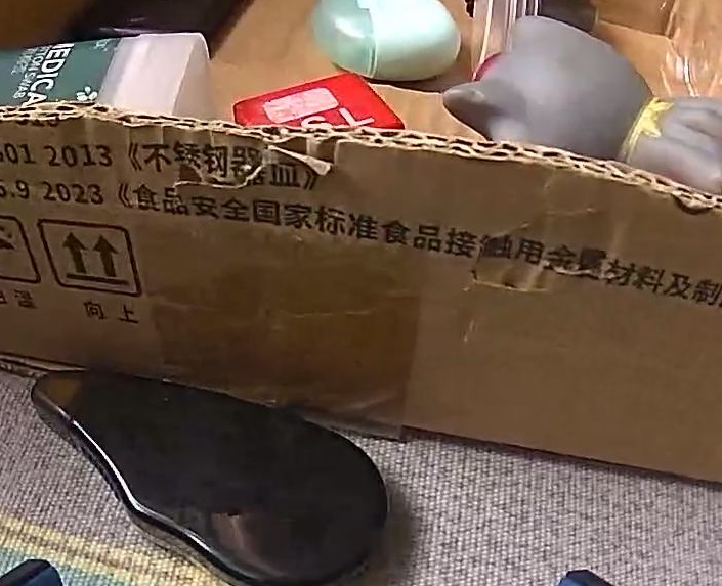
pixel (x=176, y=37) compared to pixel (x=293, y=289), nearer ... Pixel (x=293, y=289).
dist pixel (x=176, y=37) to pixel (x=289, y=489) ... 0.12m.
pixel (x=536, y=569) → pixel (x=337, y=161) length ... 0.10m.
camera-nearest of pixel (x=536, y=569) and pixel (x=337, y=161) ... Pixel (x=337, y=161).
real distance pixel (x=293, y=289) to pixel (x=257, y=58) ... 0.15m.
